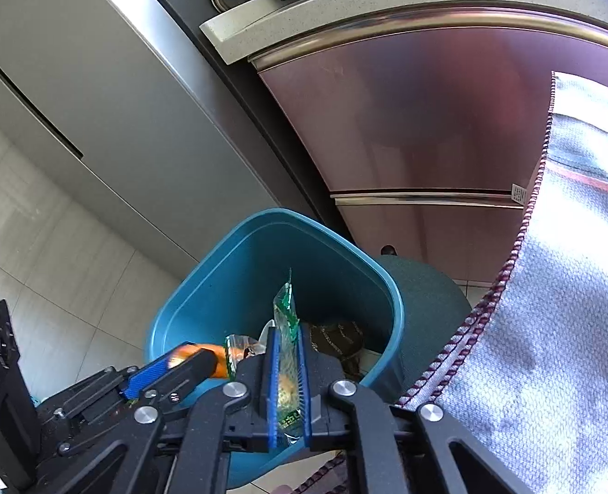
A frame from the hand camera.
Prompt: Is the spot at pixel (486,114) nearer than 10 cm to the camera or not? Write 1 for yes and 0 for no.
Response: 0

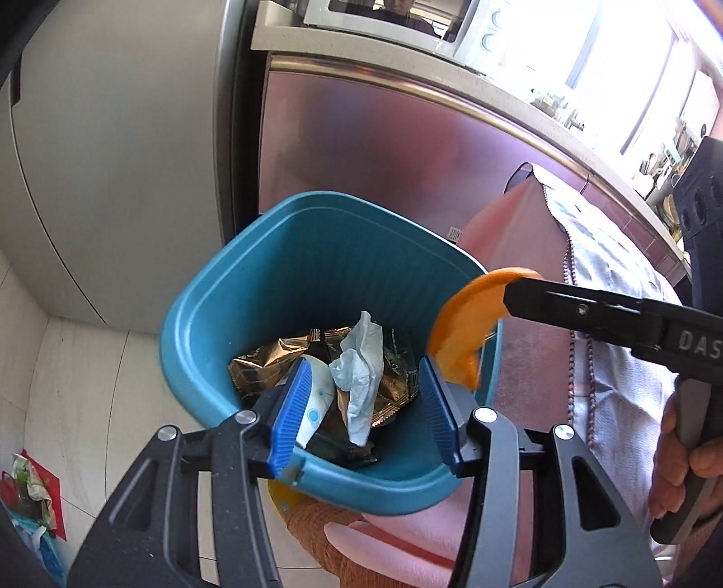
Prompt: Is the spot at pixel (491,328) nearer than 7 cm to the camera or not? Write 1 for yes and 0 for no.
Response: 0

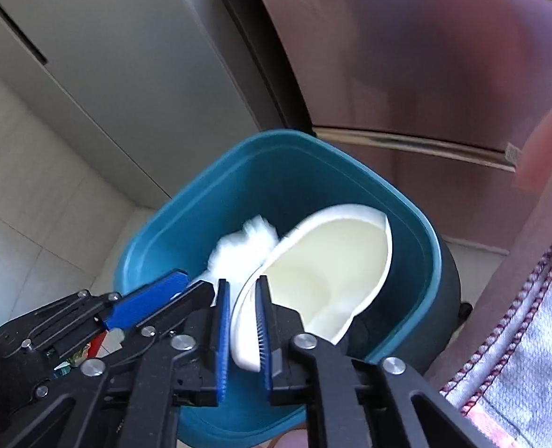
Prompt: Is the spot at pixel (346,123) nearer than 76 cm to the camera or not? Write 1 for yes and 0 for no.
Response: 1

